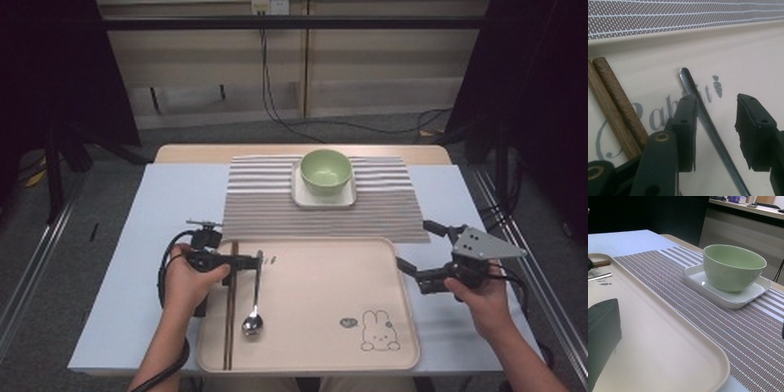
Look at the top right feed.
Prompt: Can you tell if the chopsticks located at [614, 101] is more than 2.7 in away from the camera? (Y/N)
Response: Y

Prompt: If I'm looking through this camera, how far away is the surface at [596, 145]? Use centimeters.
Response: About 8.9 cm.

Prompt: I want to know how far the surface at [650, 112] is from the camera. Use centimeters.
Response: The depth is 10.9 cm.

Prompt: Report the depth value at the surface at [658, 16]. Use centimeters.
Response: The depth is 14.7 cm.

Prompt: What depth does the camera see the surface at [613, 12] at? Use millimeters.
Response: Maybe 127 mm.

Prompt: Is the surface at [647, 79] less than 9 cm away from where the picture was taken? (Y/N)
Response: N

